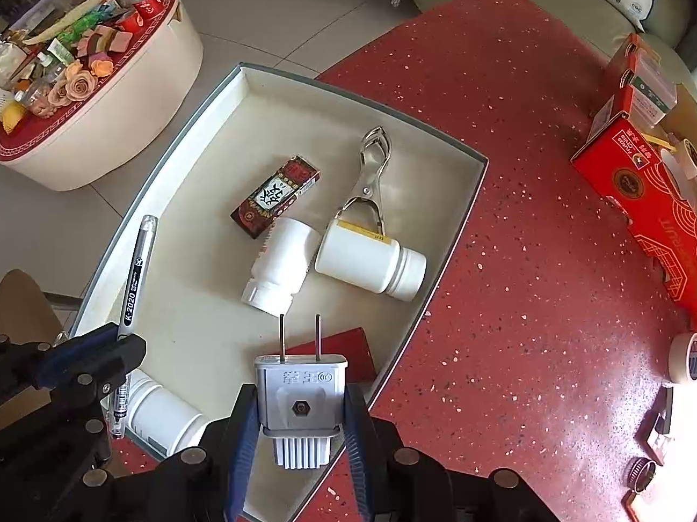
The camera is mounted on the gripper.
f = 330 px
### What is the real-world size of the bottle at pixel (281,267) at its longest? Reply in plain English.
Estimated 2.2 inches.

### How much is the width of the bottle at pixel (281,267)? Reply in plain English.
It's about 1.2 inches across.

